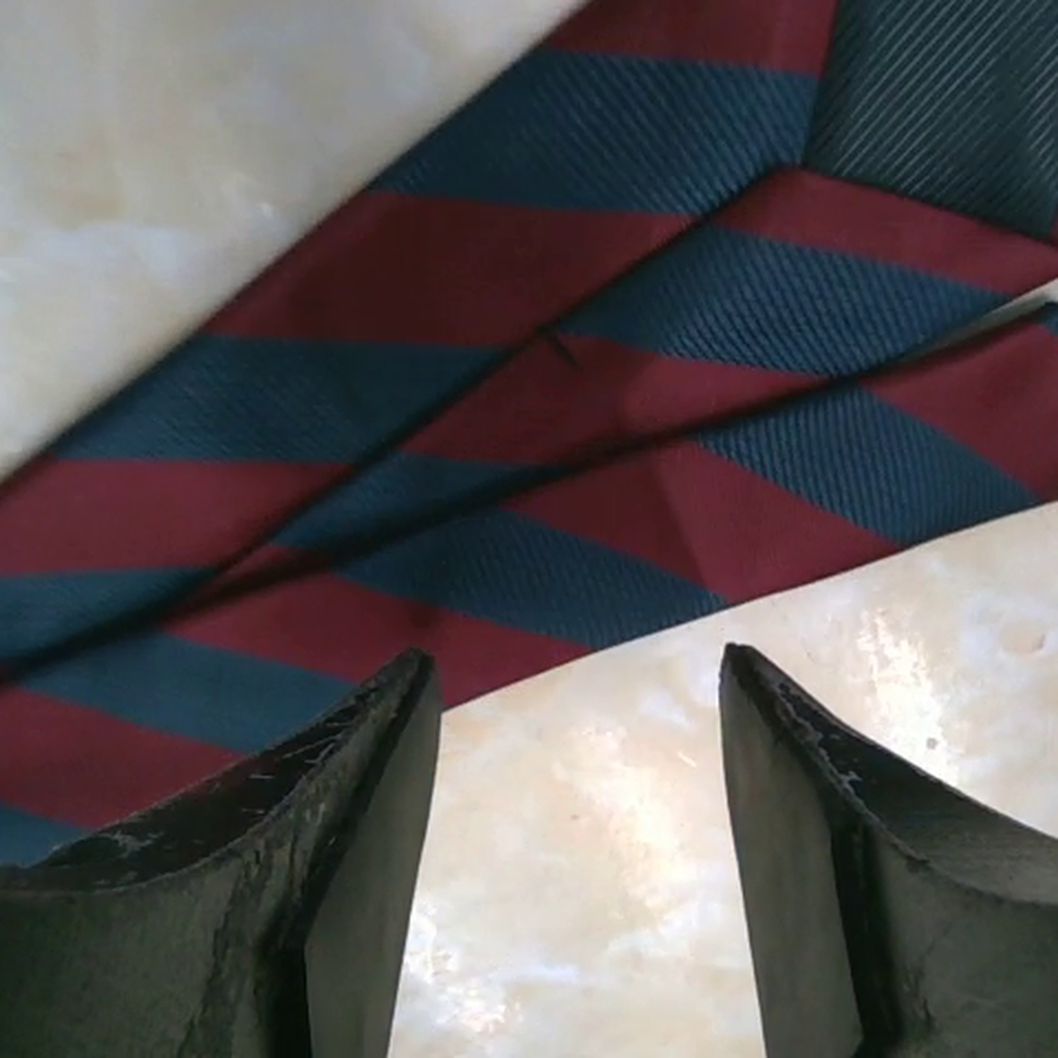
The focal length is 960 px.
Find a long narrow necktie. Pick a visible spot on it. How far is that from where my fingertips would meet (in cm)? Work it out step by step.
Where the fingertips would meet: at (579, 667), depth ~ 14.9 cm
Long narrow necktie: at (587, 397), depth ~ 14.8 cm
Forward = object depth - fingertip depth = 14.8 - 14.9 = -0.1 cm
Right of the fingertips ~ 0.1 cm
Down from the fingertips ~ -4.2 cm
Straight-line distance = sqrt(forward**2 + right**2 + down**2) = sqrt((-0.1)**2 + 0.1**2 + (-4.2)**2) = 4.2 cm
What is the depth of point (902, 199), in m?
0.138
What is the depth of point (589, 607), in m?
0.163
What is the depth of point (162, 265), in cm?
13.1
